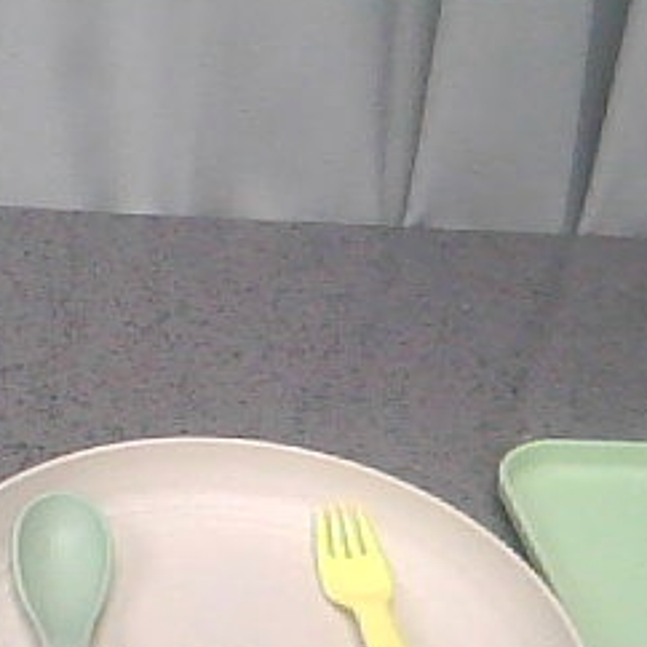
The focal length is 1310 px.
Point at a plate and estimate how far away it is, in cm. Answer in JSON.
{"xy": [207, 514], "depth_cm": 50.7}
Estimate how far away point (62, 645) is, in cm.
43.3
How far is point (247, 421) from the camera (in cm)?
58.3
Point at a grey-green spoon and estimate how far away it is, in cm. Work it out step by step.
Pixel: (62, 549)
Edges: (22, 604), (102, 604)
Apparent size = 102 - 22 = 80 px
True size ≈ 2.8 cm
Depth = focal length · true size / apparent size = 1310 · 2.8 / 80 = 45.8 cm
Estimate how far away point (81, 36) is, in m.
0.702
